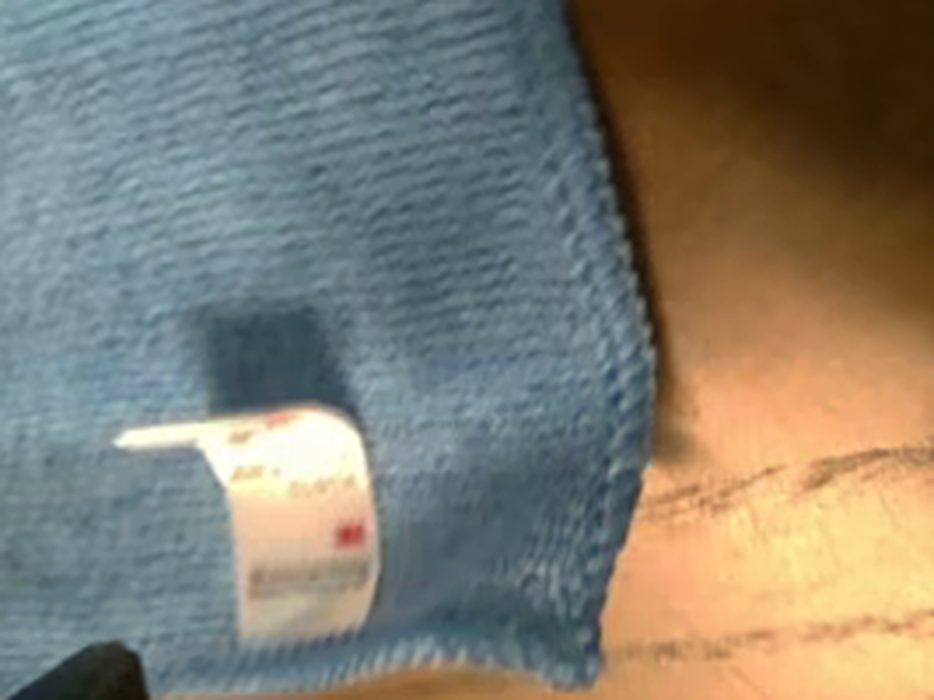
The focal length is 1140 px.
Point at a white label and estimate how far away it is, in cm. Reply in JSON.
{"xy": [281, 453], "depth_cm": 13.1}
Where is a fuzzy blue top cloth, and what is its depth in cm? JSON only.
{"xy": [8, 124], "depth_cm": 13.5}
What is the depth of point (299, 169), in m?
0.123
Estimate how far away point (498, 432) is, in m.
0.120
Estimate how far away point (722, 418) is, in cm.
11.6
